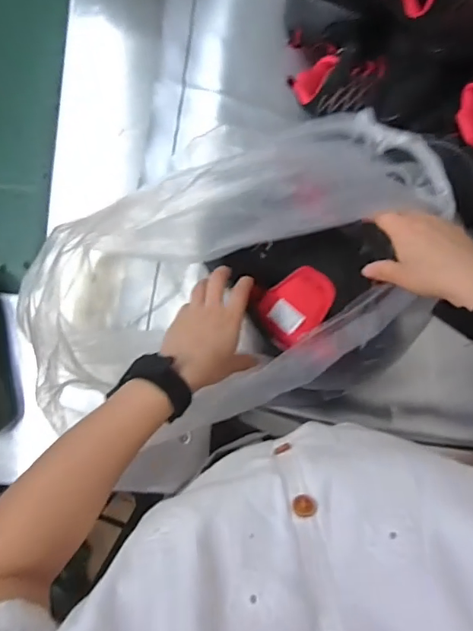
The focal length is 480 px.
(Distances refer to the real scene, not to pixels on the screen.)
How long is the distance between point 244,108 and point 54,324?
40.1 cm

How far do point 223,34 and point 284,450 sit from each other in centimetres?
59.7

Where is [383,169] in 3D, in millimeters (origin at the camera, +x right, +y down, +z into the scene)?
(148, -147, 479)

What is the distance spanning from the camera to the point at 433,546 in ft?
0.749

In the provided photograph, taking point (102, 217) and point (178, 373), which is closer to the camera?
point (178, 373)

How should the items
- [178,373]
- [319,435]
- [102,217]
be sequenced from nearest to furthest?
[319,435], [178,373], [102,217]

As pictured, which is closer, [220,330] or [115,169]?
[220,330]

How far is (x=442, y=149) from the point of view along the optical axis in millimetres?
479

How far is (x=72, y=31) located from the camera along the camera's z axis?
0.659 meters

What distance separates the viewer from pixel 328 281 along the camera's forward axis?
1.758 feet

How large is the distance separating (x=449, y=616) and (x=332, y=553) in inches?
2.25

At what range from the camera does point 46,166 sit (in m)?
0.706

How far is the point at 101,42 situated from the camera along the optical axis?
26.28 inches

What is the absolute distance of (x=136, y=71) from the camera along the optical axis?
675mm

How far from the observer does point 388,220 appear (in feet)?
1.488

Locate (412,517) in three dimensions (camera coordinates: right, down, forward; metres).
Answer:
(0.089, 0.102, 0.241)

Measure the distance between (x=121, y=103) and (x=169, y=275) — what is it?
26.6 cm

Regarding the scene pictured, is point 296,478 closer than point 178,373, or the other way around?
point 296,478

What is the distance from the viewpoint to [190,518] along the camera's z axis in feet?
0.864

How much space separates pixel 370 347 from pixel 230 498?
0.934 feet

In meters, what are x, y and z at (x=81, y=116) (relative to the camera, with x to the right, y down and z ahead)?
(-0.217, -0.279, 0.669)

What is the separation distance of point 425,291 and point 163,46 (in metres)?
0.512

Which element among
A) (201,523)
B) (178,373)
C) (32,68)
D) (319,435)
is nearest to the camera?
(201,523)
